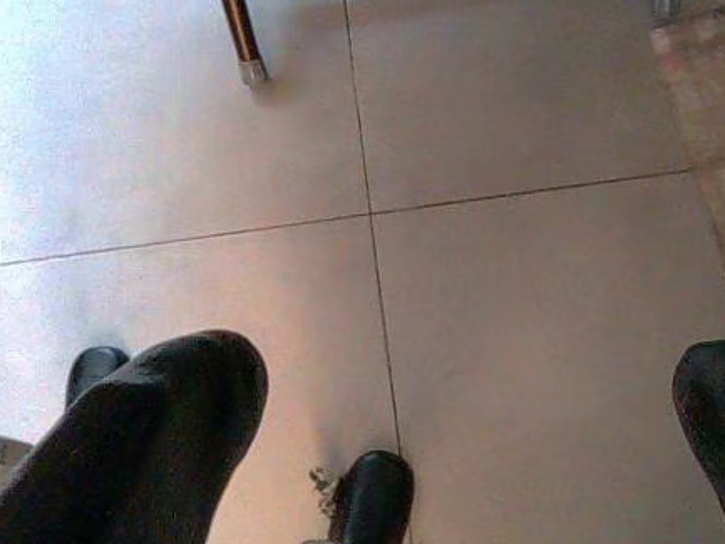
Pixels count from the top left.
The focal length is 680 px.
In this image, the depth of the spot at pixel (138, 131) is roughly 0.721 meters.
The spot at pixel (401, 367) appears at a camera distance of 0.661 meters.
The picture puts the spot at pixel (313, 476) at a depth of 0.662 meters.
The z-distance from the camera to the spot at pixel (228, 282) is 0.693 meters.
The straight-line distance between the spot at pixel (313, 476) and the spot at pixel (272, 141) is 0.339 meters.
From where the picture was taken, the spot at pixel (442, 343) is about 0.658 meters away.
Measured point to point, the spot at pixel (442, 343) and the spot at pixel (578, 191) are 0.205 meters apart.
The scene depth at the spot at pixel (578, 191) is 0.660 meters.
